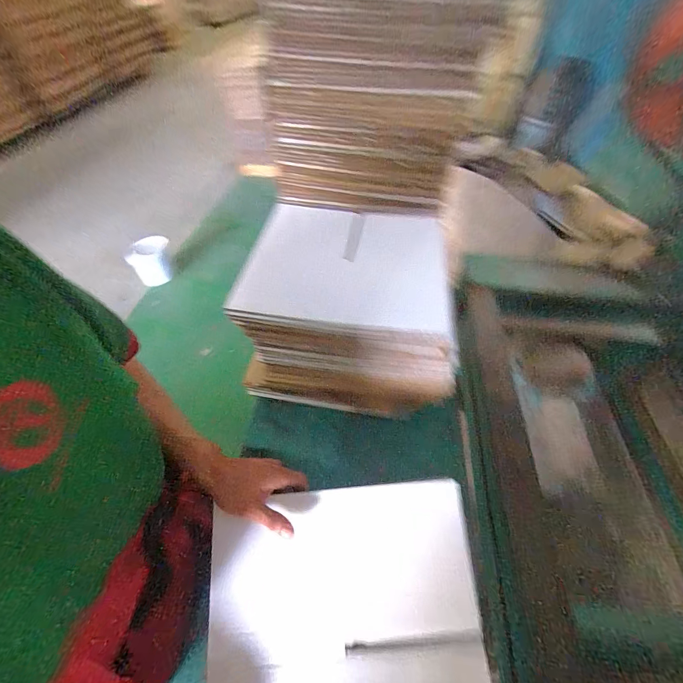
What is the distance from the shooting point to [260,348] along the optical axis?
0.538 m

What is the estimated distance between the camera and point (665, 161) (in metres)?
1.479

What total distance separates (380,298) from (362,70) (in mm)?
455

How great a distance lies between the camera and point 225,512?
0.393m

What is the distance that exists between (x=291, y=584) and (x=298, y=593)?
0.50 inches

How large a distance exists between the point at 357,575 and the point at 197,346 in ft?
5.398

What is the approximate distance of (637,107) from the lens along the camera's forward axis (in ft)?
4.620

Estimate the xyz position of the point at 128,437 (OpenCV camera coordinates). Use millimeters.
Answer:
(-216, 98, 327)

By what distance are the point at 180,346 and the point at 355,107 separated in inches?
63.90

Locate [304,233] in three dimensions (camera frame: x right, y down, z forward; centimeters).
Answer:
(-8.1, -23.4, 69.5)

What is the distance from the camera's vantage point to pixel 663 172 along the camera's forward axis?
4.944 feet

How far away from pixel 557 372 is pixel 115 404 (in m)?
1.229

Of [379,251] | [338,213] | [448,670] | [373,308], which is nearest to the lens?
[448,670]

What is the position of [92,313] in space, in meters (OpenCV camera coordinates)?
(-0.236, -0.027, 0.305)

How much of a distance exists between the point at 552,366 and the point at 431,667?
1004 millimetres

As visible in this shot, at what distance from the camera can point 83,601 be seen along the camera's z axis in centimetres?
27.7

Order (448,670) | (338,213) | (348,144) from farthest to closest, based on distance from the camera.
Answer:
(338,213) > (348,144) > (448,670)

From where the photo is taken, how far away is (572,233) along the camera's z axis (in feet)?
5.319

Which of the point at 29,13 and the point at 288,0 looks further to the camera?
the point at 29,13

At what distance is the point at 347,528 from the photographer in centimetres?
40.4

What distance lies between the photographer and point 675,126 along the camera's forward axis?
1424 mm

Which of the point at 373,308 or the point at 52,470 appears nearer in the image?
the point at 52,470

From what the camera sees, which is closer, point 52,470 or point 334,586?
point 52,470
